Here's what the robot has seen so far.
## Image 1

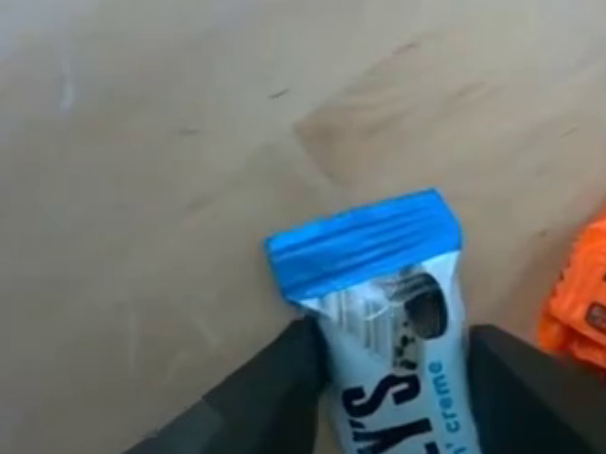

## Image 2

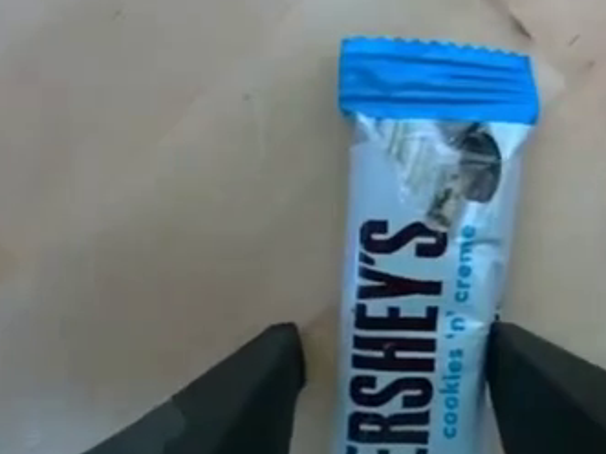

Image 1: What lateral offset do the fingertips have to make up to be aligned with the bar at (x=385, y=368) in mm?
2 mm left
